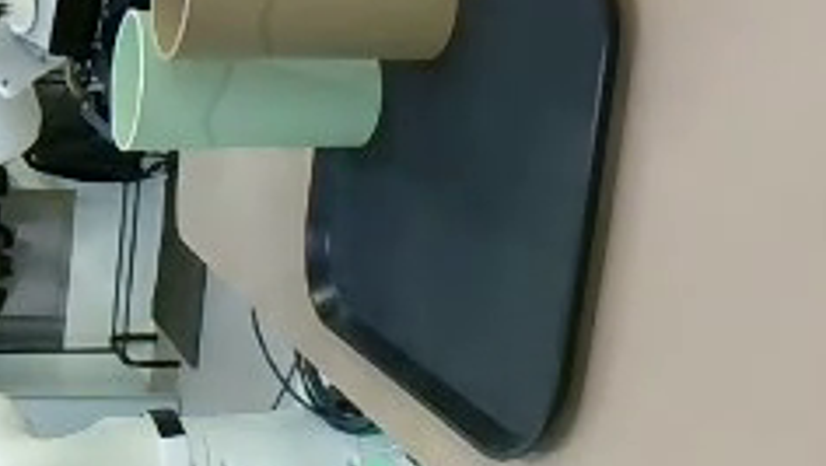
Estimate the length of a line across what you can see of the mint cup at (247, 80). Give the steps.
True span ≈ 16.5 cm
Edge pixels: (113, 80), (379, 80)
Span in the image = 379 - 113 = 266 px
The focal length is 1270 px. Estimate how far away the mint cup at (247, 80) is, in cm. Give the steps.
Distance = focal length · true span / span in the image = 1270 · 16.5 / 266 = 78.8 cm
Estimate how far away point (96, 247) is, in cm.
468.1
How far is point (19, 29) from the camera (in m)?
0.904
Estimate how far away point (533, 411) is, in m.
0.607
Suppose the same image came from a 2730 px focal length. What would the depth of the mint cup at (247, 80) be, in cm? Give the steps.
Distance = focal length · true span / span in the image = 2730 · 16.5 / 266 = 169.3 cm
